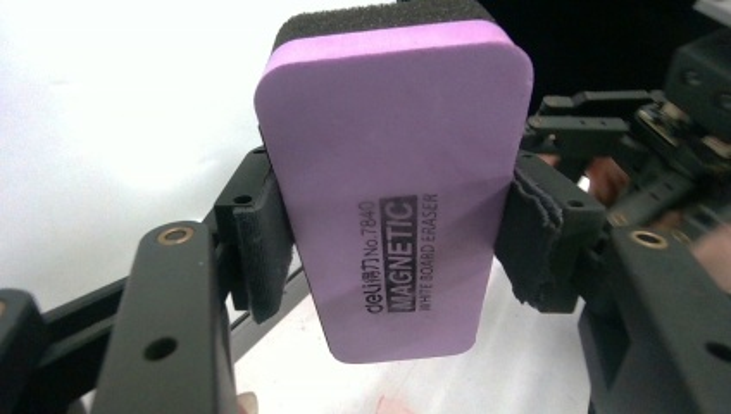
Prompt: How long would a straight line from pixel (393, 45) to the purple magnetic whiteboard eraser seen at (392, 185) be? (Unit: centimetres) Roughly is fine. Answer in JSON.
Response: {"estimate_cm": 3}

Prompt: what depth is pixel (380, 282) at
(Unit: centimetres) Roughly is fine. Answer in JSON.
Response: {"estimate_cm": 11}

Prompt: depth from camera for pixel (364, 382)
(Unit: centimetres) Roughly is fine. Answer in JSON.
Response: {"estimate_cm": 22}

